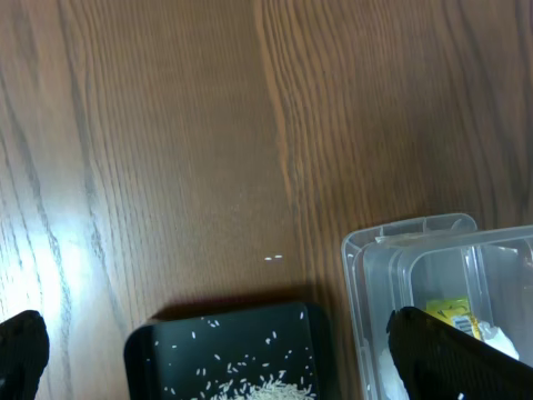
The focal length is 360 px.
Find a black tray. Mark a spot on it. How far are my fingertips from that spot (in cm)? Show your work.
Where the fingertips would meet: pixel (211, 328), depth ≈ 9.5 cm
Black tray: pixel (224, 335), depth ≈ 36.1 cm
Ahead = object depth - fingertip depth = 36.1 - 9.5 = 26.6 cm
Right of the fingertips ≈ 1.0 cm
Down from the fingertips ≈ 10.1 cm
Distance = √(ahead² + right² + down²) = √(26.6² + 1.0² + 10.1²) = 28.5 cm
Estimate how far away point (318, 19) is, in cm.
36.9
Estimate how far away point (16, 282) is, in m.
0.355
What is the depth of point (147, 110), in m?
0.361
